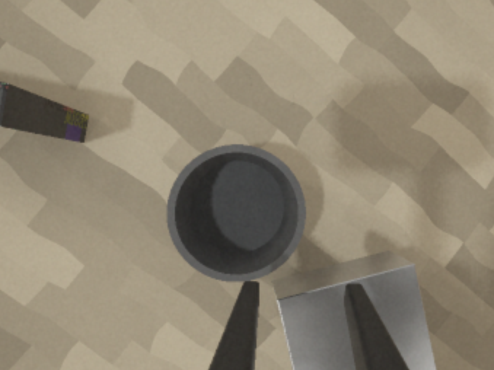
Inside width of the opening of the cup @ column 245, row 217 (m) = 0.051
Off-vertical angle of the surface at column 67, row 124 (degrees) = 0
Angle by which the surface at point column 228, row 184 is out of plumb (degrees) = 90
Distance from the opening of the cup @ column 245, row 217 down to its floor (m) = 0.035
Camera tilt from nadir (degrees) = 2
